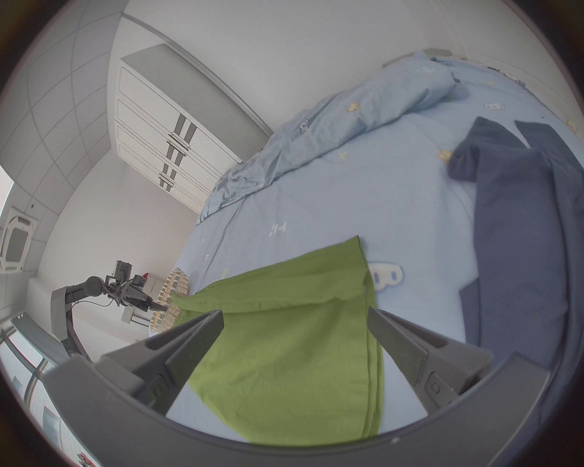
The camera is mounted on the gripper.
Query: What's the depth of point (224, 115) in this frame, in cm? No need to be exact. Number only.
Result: 110
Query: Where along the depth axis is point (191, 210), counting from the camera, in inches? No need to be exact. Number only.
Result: 93
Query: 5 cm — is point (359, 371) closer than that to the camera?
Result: no
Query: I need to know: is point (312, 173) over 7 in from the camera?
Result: yes
